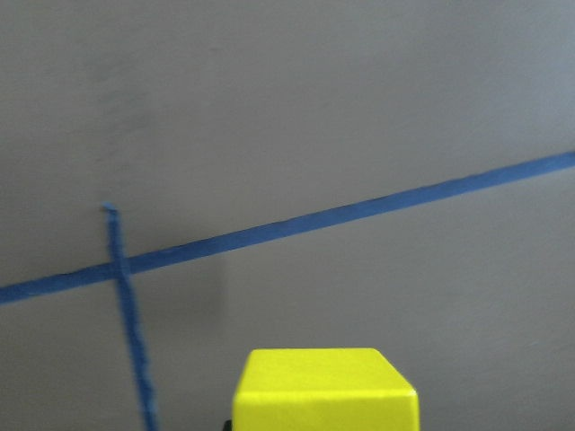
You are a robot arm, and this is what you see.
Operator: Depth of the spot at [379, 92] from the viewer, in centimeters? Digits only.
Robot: 25.5
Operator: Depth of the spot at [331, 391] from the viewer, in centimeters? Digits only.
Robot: 11.6
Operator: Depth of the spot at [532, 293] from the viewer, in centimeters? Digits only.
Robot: 26.3
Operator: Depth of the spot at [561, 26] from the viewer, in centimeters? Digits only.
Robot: 26.3
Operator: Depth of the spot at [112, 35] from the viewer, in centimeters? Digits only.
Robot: 24.3
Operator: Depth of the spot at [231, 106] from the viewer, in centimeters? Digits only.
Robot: 24.8
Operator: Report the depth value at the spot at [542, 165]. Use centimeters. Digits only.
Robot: 26.4
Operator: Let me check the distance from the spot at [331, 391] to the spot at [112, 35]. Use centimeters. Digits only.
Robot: 23.0
